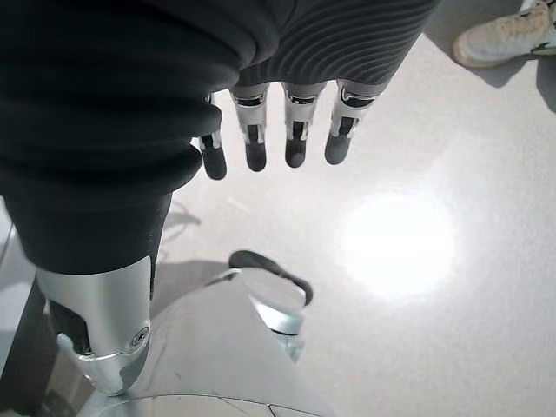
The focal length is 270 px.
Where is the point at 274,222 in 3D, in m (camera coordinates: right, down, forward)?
(-0.003, 0.026, 0.568)

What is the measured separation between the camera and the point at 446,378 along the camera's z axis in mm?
529

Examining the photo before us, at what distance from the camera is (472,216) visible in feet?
1.76

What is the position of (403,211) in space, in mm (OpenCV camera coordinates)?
(261, 1, 547)

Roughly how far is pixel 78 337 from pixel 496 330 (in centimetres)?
68.9

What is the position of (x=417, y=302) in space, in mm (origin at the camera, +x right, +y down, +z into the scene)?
(283, 183, 536)

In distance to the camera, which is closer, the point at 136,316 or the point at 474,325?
the point at 136,316

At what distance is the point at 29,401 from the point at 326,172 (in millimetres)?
805

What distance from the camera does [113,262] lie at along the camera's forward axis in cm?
6.0

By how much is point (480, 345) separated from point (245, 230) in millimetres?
516

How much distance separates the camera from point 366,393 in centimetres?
54.6

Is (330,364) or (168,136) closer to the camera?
(168,136)

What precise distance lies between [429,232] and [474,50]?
0.37 metres

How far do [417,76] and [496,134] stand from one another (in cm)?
19.9

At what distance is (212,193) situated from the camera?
583 millimetres

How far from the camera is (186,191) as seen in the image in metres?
0.59

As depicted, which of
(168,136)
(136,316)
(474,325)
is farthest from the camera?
(474,325)

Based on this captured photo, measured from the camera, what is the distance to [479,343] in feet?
1.72

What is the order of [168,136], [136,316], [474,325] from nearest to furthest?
[168,136] → [136,316] → [474,325]

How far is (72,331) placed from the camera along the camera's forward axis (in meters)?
0.07

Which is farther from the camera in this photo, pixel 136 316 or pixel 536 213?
pixel 536 213

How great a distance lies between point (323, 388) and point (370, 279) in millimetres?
244

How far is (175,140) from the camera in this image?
54 millimetres
